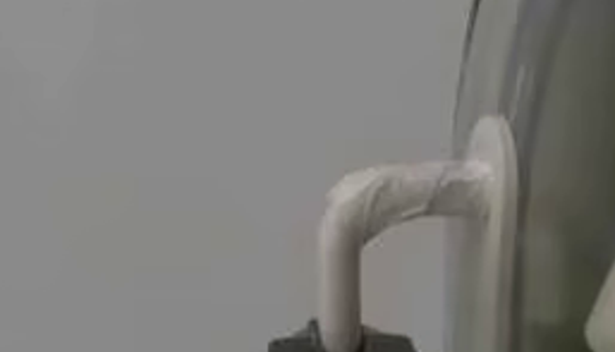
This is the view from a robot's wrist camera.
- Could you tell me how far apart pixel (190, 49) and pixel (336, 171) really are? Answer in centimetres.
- 11.4 cm
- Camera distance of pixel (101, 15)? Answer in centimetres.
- 46.6 cm
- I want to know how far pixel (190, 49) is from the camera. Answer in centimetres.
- 47.0 cm
